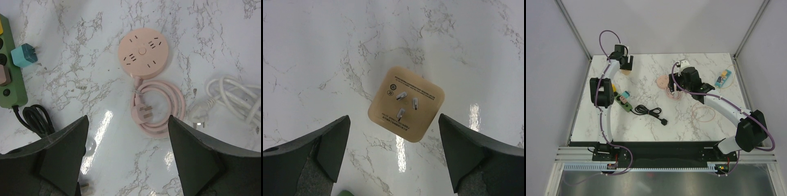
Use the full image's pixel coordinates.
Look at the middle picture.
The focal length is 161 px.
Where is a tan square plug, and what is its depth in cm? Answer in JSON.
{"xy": [406, 104], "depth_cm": 14.2}
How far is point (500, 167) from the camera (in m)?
0.062
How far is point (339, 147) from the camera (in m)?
0.121
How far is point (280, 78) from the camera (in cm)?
22.3
